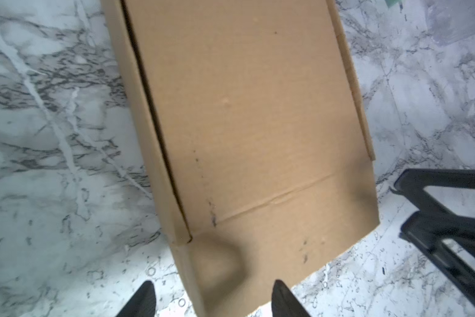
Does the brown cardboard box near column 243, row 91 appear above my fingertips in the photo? yes
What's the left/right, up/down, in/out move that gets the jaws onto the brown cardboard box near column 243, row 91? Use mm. 19mm to the right; 75mm up; 59mm forward
